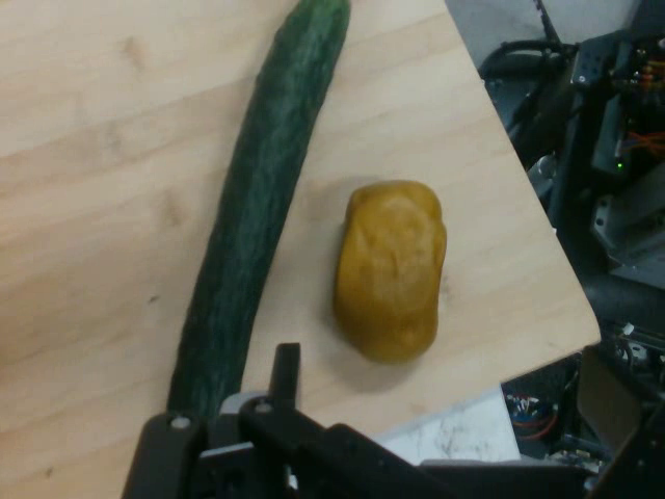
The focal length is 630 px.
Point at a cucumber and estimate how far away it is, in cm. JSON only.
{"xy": [260, 208], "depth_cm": 31.8}
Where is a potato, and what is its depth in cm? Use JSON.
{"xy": [391, 268], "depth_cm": 29.7}
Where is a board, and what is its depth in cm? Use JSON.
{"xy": [83, 208], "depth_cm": 34.8}
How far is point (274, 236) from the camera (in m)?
0.324
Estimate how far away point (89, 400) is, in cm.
32.3
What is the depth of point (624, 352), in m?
0.709
